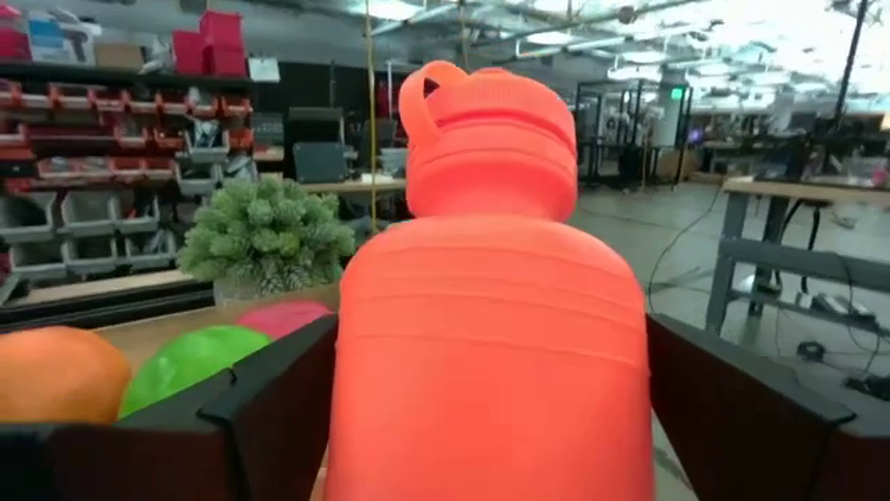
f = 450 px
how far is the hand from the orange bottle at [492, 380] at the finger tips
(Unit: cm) 3.0
